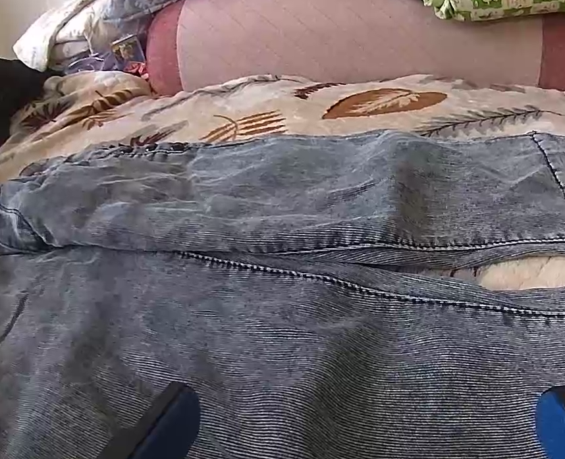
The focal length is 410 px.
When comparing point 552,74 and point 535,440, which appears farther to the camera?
point 552,74

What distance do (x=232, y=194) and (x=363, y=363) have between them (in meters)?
0.17

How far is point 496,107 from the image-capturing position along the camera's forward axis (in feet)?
1.40

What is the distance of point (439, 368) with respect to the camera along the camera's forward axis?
0.16 meters

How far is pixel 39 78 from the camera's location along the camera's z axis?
2.438 ft

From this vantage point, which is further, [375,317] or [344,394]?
[375,317]

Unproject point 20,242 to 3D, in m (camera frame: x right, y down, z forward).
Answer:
(-0.224, 0.005, 0.292)

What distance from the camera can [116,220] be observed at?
27.2 cm

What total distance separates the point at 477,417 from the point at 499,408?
1.1 cm

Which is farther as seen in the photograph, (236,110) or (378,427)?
(236,110)

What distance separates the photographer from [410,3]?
53.2 cm

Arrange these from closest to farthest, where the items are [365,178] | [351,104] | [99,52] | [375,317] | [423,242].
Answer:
[375,317] → [423,242] → [365,178] → [351,104] → [99,52]

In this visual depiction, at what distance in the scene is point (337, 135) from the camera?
379 millimetres

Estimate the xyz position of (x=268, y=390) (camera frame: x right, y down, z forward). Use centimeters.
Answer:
(-0.8, 6.7, 16.2)

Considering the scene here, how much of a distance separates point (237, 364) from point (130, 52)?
720 mm

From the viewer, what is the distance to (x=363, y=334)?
0.600 ft

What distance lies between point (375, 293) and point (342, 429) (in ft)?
0.27

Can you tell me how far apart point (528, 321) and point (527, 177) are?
141mm

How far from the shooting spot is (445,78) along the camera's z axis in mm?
552

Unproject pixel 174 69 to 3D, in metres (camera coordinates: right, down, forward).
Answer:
(-0.206, -0.289, 0.683)

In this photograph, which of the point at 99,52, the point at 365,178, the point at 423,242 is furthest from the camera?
the point at 99,52

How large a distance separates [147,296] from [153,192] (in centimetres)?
10.0

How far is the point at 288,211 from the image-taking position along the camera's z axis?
26.8cm
